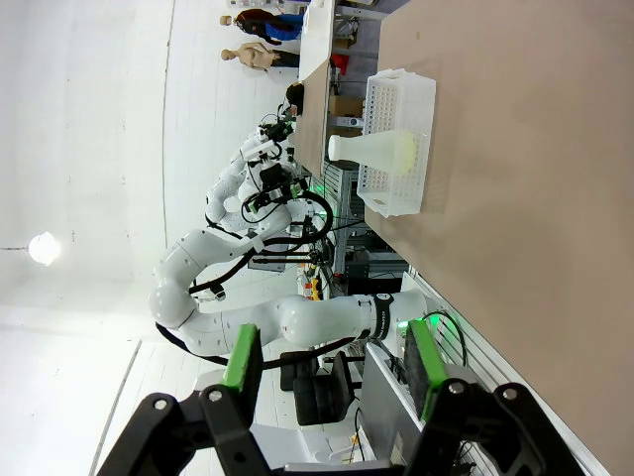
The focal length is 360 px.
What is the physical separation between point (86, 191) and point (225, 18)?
2708 mm

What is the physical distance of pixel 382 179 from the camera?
845 millimetres

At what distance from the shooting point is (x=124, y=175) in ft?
12.820

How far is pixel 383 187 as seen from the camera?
84.6 centimetres

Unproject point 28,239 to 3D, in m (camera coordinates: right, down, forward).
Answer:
(-3.954, -0.064, 3.733)

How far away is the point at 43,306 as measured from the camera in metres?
3.650

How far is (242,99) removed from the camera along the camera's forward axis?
13.046 ft

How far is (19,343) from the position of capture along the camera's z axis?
2.953 metres

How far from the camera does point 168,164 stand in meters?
4.017

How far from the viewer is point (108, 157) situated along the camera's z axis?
3.778 meters

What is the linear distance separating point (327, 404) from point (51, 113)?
14.861 feet

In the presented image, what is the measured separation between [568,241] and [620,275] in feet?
0.274

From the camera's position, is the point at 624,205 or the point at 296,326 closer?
the point at 624,205

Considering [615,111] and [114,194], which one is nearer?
[615,111]

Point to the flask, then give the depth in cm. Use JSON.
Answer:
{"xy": [374, 148], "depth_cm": 78.2}

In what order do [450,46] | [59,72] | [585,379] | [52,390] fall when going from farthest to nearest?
[59,72] → [52,390] → [450,46] → [585,379]

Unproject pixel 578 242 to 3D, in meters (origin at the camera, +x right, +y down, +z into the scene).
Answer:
(0.281, -0.002, 0.320)

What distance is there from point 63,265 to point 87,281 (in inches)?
16.16
